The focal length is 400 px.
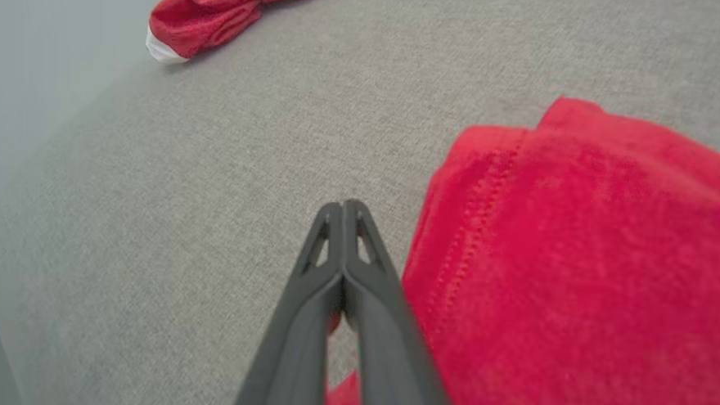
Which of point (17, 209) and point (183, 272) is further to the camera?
point (17, 209)

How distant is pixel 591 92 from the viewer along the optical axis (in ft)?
0.562

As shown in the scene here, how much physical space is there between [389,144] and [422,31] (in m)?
0.096

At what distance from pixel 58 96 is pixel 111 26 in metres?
0.150

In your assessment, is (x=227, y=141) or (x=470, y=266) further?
(x=227, y=141)

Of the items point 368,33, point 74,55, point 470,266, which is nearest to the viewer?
point 470,266

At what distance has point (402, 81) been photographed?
0.218m

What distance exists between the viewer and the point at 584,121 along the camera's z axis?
148 mm

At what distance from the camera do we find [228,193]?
211mm

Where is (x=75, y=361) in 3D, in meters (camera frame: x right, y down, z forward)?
(-0.132, 0.074, 0.179)

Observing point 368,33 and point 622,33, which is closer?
point 622,33

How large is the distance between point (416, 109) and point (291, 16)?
0.617 feet

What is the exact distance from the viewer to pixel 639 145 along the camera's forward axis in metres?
0.133

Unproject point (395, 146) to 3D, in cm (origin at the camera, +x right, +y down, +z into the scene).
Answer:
(1.6, -2.6, 18.9)

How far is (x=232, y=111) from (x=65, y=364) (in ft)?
0.551

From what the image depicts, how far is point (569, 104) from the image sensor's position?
16.4 cm

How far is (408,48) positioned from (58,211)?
0.863 ft

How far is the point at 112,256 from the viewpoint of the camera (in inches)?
8.43

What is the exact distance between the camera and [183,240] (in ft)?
0.661

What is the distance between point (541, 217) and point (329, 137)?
4.55 inches

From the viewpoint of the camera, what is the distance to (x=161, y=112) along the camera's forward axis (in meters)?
0.302

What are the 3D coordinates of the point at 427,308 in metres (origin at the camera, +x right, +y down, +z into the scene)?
(0.020, 0.032, 0.124)

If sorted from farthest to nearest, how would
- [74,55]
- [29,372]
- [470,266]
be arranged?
[74,55] → [29,372] → [470,266]
